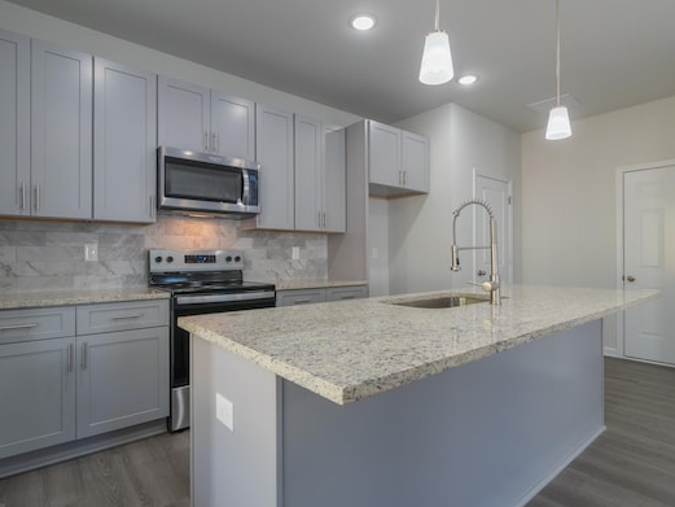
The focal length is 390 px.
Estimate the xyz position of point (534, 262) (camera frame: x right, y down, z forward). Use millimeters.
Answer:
(2440, 113, 4805)

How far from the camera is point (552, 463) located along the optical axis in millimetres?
2010

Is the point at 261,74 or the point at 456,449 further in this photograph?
the point at 261,74

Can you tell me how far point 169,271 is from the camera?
2.92 m

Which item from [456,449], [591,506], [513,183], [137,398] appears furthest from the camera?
[513,183]

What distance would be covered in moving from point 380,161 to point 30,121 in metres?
2.63

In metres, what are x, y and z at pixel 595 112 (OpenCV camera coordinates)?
(2.77, -1.52, 4.18)

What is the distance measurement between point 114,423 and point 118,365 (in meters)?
0.34

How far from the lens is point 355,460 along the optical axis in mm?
1108

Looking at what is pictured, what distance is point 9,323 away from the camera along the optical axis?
1956 mm

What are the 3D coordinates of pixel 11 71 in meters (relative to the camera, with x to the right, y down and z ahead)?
(-1.83, -1.02, 2.17)

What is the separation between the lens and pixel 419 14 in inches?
99.2

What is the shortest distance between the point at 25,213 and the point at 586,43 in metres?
3.90

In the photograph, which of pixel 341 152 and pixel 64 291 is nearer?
pixel 64 291

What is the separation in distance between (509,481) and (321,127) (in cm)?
301

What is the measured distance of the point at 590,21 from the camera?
2.58 m

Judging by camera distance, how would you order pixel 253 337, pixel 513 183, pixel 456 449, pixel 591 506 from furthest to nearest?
pixel 513 183
pixel 591 506
pixel 456 449
pixel 253 337

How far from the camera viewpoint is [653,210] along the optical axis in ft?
13.0

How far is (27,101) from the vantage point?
2218mm

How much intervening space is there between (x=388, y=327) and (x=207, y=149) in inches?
88.1

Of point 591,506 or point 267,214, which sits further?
point 267,214

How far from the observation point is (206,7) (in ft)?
7.99

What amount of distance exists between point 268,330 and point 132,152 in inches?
79.5
